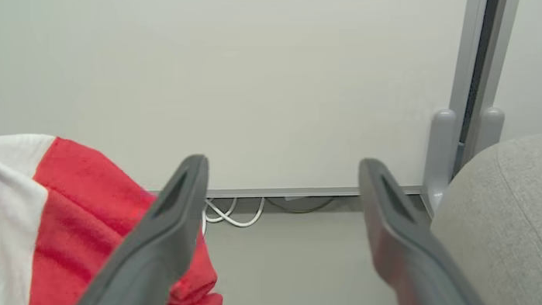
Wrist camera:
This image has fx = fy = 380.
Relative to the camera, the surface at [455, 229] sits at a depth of 0.36 m.
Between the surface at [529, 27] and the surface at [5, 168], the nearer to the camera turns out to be the surface at [5, 168].
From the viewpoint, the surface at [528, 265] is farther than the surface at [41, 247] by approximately 0.07 m.
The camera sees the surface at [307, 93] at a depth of 0.64 m.
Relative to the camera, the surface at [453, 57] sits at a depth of 0.58 m.
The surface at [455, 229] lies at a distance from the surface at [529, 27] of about 0.39 m.
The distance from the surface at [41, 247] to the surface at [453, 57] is 0.60 m.
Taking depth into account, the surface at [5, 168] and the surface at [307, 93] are 0.50 m apart.
